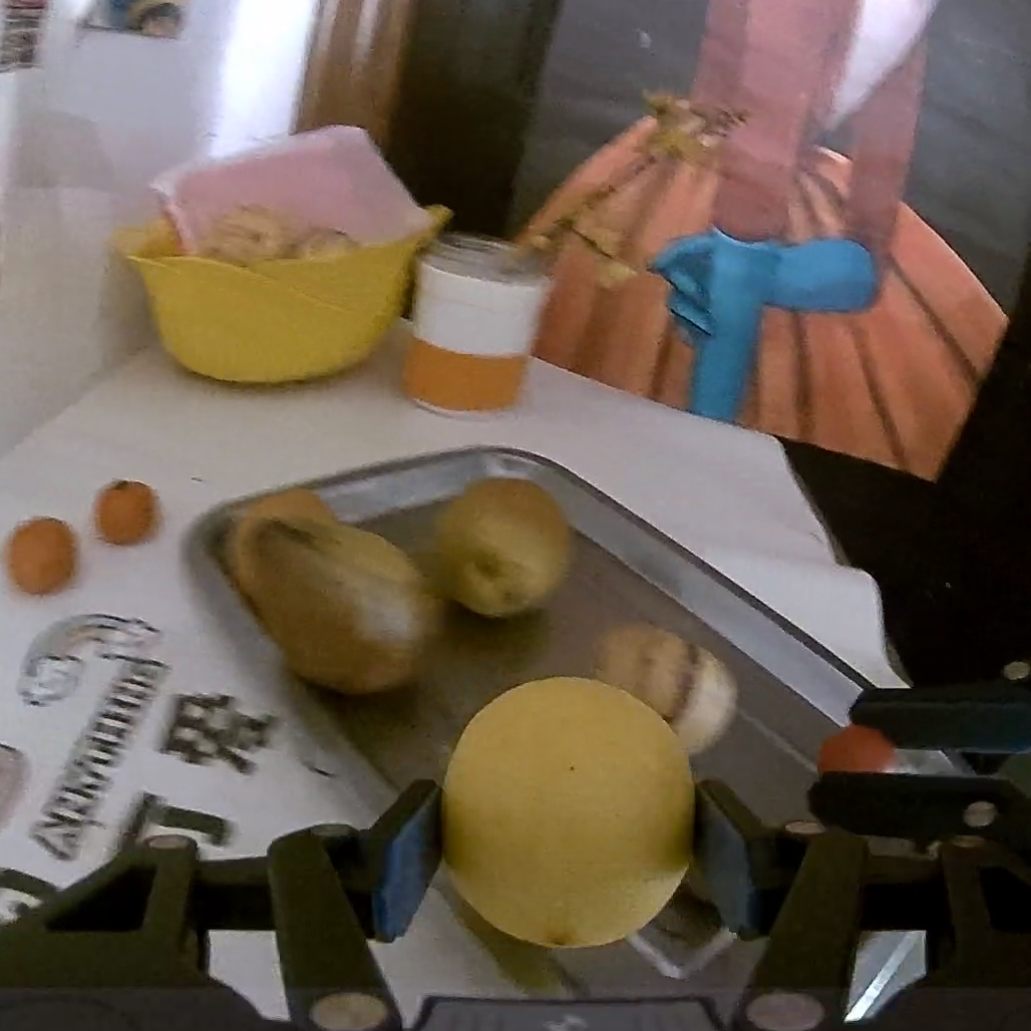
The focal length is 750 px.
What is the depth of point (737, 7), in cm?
54.8
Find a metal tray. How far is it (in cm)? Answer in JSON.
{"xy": [630, 570], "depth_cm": 35.0}
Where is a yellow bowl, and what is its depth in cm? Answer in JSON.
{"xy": [279, 321], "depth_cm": 37.8}
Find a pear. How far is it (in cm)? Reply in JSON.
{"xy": [501, 548], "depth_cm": 27.1}
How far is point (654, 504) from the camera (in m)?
0.42
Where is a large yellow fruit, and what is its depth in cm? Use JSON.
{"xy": [569, 787], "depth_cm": 13.4}
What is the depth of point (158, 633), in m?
0.25
